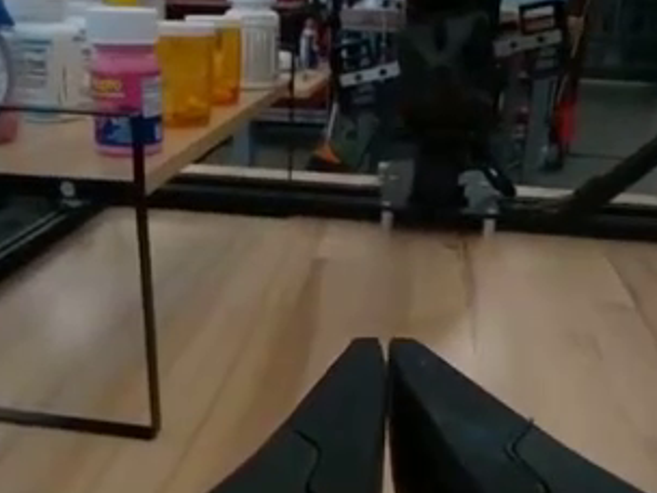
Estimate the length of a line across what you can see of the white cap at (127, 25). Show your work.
Actual size ≈ 3.6 cm
Opposite edges: (87, 25), (158, 25)
Size in pixels = 158 − 87 = 71 px
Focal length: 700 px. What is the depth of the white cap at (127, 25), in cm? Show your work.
Distance from the camera = focal length × actual size / size in pixels = 700 × 3.6 / 71 = 35.5 cm
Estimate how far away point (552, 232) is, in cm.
75.0
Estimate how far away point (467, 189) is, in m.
0.742
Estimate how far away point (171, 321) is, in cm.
52.5
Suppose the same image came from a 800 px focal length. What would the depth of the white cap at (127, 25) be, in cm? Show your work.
Distance from the camera = focal length × actual size / size in pixels = 800 × 3.6 / 71 = 40.6 cm
